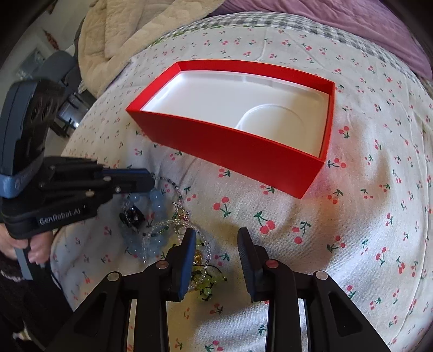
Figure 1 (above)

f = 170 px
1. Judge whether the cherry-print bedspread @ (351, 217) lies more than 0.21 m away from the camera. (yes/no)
No
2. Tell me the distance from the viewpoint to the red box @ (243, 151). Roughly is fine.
0.11 m
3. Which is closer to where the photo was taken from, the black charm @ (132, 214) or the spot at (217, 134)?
The spot at (217, 134)
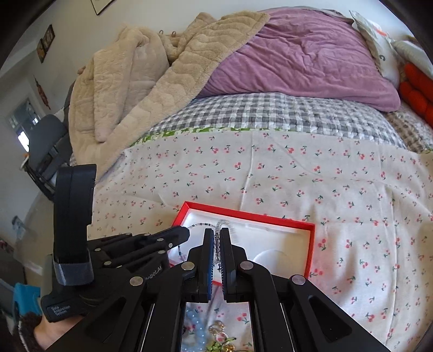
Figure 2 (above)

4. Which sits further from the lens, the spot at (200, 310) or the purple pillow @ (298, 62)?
The purple pillow @ (298, 62)
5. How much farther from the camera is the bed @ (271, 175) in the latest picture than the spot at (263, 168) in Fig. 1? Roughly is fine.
0.18 m
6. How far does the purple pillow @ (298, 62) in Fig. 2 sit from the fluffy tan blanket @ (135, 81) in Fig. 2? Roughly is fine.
0.67 m
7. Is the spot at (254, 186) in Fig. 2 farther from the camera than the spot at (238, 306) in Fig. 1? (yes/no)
Yes
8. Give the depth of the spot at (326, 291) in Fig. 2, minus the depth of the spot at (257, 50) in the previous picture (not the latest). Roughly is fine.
-0.06 m
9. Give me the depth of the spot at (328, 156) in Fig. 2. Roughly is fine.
0.26 m
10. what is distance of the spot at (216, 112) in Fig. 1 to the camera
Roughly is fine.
0.13 m
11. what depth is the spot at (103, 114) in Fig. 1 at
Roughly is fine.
0.28 m
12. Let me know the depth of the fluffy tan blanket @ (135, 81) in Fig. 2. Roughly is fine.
0.57 m
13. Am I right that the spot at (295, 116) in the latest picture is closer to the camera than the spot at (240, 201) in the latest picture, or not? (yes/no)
No
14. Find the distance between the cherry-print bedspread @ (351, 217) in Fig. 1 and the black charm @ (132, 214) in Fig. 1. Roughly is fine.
0.19 m
